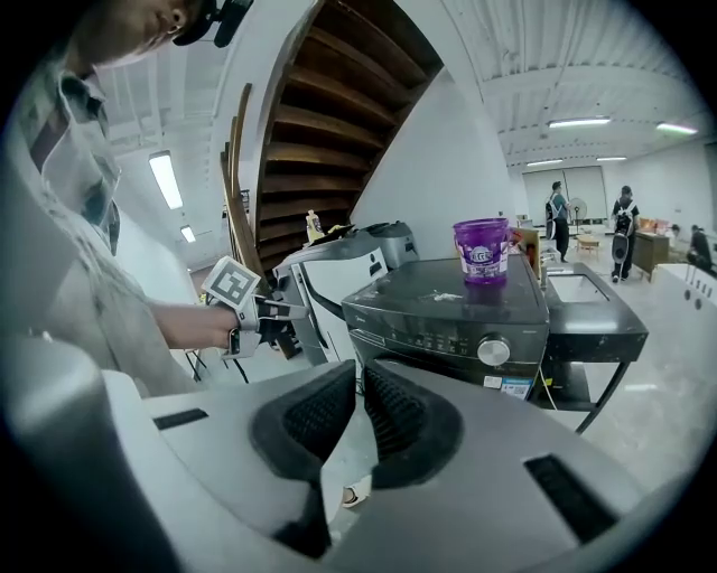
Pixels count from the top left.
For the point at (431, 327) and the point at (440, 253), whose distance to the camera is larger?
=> point at (440, 253)
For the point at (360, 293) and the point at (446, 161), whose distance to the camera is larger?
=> point at (446, 161)
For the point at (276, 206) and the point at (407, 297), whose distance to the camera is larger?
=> point at (276, 206)
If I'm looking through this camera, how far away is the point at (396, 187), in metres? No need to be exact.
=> 1.8
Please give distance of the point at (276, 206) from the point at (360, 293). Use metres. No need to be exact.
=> 1.5
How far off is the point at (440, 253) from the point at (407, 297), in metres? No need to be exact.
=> 1.4
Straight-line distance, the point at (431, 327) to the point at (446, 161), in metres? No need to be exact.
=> 1.8
